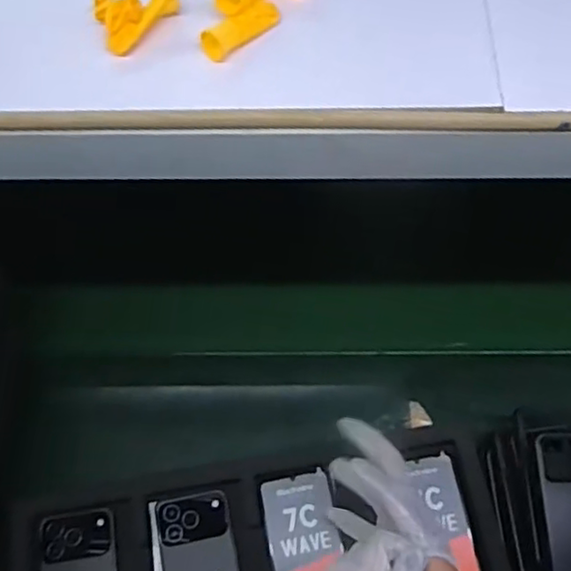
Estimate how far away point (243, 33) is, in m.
0.43
